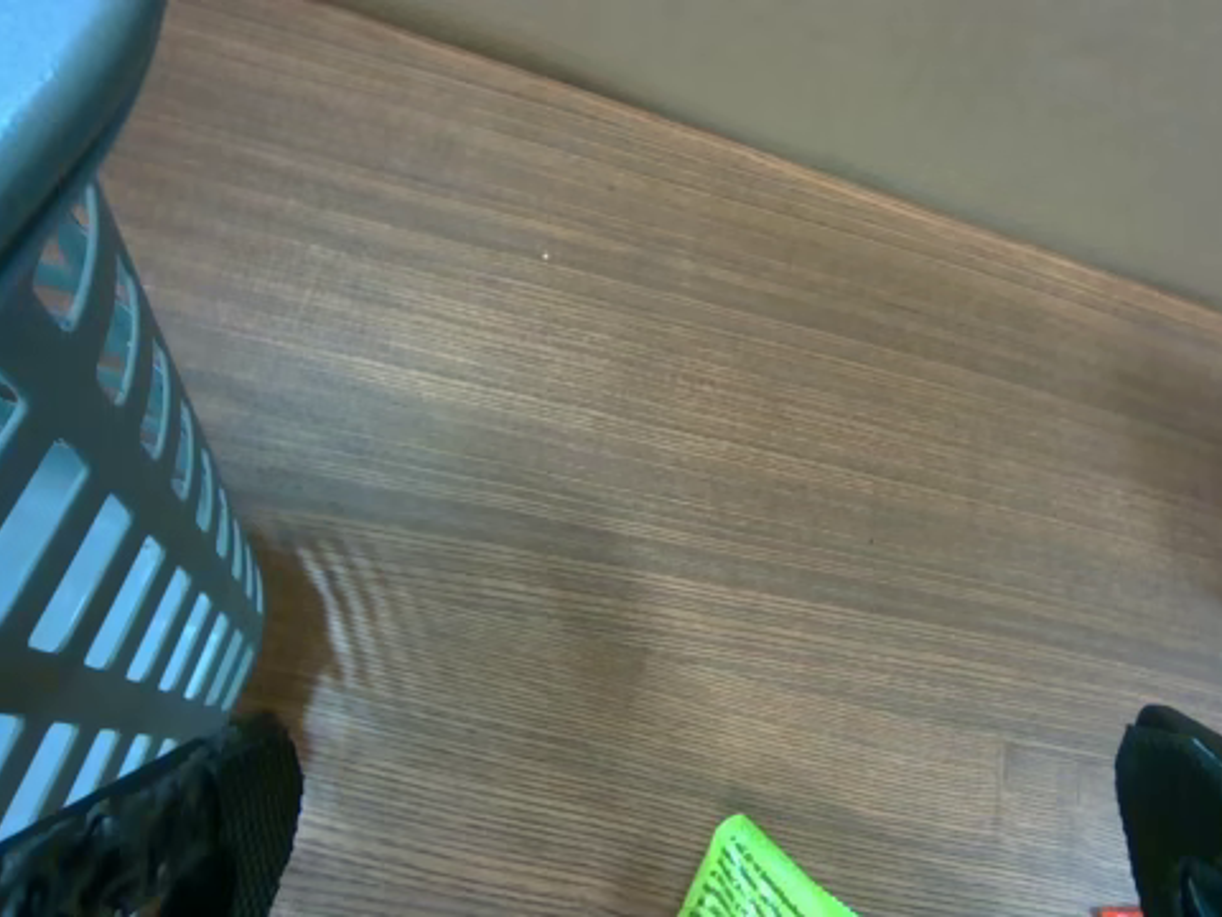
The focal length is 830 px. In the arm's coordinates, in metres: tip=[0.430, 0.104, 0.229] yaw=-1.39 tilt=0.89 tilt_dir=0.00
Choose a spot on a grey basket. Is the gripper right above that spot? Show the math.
Grey basket: at (80, 584)
Spot straight below the gripper: (565, 800)
Error right in the image ≈ -0.103 m
Error up in the image ≈ 0.032 m
Image right, in the arm's axes = (cos(yaw), sin(yaw)) = (cos(-1.39), sin(-1.39)) = (0.180, -0.984)
Image up, in the arm's axes = (-sin(yaw), cos(yaw)) = (0.984, 0.180)
Move = error right · image right + error up · image up = -0.103 · (0.180, -0.984) + 0.032 · (0.984, 0.180) = (0.013, 0.107) m
New position = tip + move = (0.430, 0.104) + (0.013, 0.107) = (0.443, 0.211) m
Length of the move = √(0.013² + 0.107²) = 0.108 m
Lined up (within 0.02 m)? 0.108 ≥ 0.02, so no
